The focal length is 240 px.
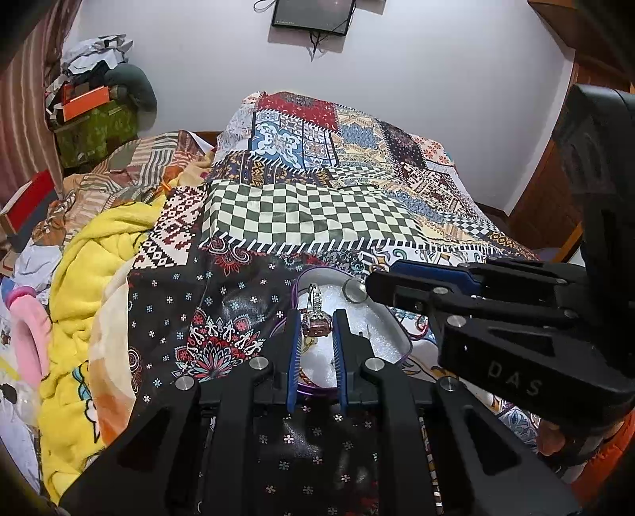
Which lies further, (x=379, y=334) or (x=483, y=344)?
(x=379, y=334)

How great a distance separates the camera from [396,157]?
0.64 metres

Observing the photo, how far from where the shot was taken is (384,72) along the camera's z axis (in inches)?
43.07

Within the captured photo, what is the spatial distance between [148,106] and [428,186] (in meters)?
1.60

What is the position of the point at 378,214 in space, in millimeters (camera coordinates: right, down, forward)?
(71, -49, 283)

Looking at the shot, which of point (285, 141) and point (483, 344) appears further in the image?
point (285, 141)

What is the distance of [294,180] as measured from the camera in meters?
0.47

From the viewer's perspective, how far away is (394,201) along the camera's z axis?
326mm

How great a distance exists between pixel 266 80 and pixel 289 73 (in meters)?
0.13

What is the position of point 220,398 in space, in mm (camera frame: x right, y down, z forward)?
(-30, 44, 62)

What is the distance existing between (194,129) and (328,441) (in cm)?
166.8

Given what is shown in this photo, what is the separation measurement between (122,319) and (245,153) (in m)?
0.38

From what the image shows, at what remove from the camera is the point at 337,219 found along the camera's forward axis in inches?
10.60

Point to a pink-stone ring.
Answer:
(316, 326)

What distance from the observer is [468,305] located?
81 millimetres

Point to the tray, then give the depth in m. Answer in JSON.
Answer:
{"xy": [391, 337], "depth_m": 0.168}

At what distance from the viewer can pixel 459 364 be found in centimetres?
6.0

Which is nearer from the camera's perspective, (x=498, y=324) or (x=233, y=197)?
(x=498, y=324)

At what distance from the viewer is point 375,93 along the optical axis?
3.934 feet
